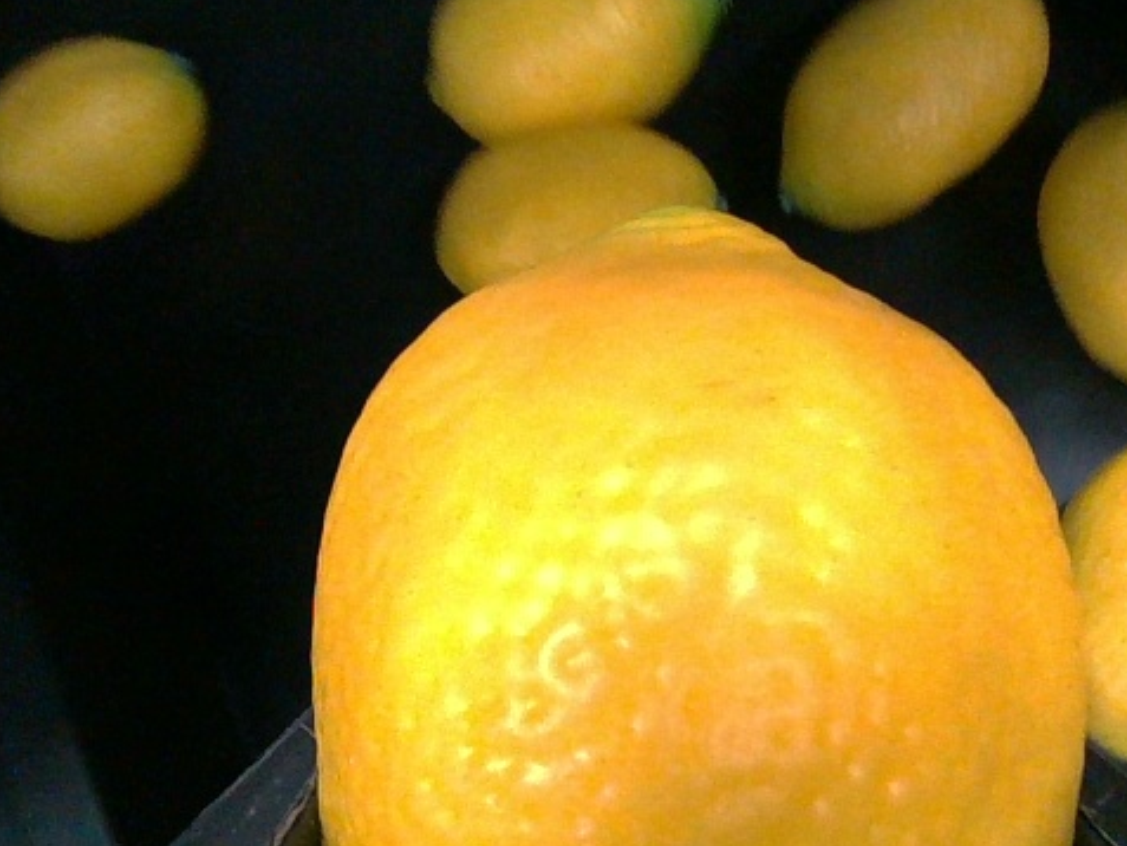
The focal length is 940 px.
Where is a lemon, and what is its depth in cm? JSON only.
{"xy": [705, 651], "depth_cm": 5.9}
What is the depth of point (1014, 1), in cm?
23.7
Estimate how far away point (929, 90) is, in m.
0.235
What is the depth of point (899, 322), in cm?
7.3
